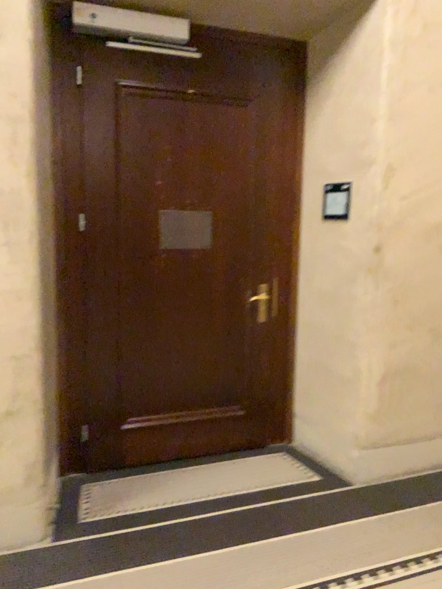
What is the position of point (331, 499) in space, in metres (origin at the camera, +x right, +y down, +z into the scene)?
(0.59, 1.11, 2.66)

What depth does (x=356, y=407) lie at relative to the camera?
2.81m

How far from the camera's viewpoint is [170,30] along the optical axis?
2592mm

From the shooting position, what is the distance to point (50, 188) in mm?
2592

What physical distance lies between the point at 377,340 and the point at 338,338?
0.75ft

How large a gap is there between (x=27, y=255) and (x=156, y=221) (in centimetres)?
88

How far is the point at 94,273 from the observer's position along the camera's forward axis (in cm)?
273

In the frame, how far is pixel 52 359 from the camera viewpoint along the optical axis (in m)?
2.71

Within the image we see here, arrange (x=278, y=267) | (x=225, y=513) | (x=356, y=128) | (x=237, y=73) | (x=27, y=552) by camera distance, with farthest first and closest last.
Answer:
(x=278, y=267), (x=237, y=73), (x=356, y=128), (x=225, y=513), (x=27, y=552)

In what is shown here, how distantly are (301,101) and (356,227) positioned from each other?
898 mm

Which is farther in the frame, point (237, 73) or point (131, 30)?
point (237, 73)

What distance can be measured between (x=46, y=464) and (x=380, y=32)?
2746mm

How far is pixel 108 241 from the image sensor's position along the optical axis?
273 cm

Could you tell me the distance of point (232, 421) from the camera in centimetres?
316

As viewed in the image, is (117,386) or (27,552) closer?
(27,552)

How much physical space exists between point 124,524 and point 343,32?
2808mm

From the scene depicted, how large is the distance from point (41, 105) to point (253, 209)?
1.29m

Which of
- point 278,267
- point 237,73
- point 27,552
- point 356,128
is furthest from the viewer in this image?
point 278,267

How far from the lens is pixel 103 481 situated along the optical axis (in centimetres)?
281

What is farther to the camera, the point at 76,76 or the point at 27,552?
the point at 76,76

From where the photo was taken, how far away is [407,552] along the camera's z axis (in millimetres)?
2254

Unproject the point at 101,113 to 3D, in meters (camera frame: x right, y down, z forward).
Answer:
(-0.64, -0.95, 2.62)

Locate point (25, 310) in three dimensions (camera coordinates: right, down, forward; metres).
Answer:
(-0.83, 0.08, 2.10)
